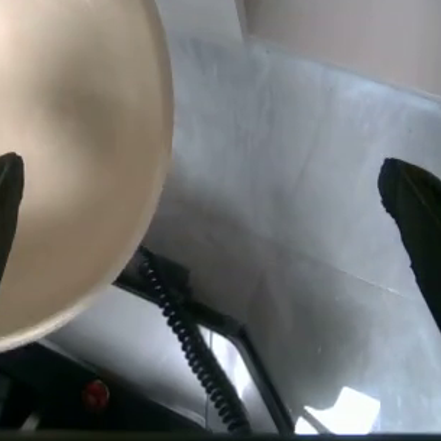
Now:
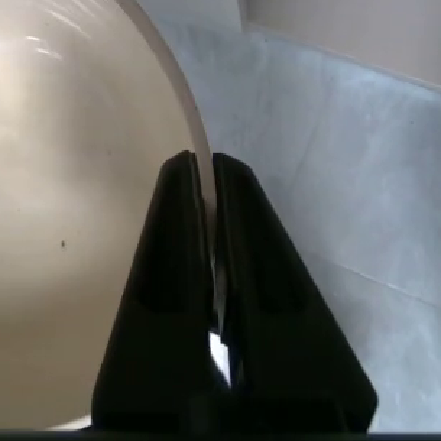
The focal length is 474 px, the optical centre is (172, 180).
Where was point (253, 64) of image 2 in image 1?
[256, 74]
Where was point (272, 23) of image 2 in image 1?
[274, 35]
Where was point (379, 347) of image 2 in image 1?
[380, 351]
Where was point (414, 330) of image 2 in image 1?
[414, 334]
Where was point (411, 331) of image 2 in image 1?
[411, 336]
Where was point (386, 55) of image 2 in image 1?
[384, 66]
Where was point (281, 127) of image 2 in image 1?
[282, 136]
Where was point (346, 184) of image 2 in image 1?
[346, 191]
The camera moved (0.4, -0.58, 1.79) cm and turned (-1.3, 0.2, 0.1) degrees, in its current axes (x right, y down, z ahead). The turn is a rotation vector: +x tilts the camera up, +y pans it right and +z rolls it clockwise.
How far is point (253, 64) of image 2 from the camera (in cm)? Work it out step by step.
In image 1: (256, 74)
Lens distortion: small
Corrected for the turn = (256, 74) rotated by (1.3, -0.2, -0.1) degrees = (255, 63)
Parallax in x = 255 - 253 = 2 px, too small to triangulate
Depth ≈ 68.7 cm
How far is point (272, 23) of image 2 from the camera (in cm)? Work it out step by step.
In image 1: (274, 35)
Lens distortion: small
Corrected for the turn = (274, 35) rotated by (1.3, -0.2, -0.1) degrees = (273, 23)
Parallax in x = 273 - 272 = 1 px, too small to triangulate
Depth ≈ 53.3 cm
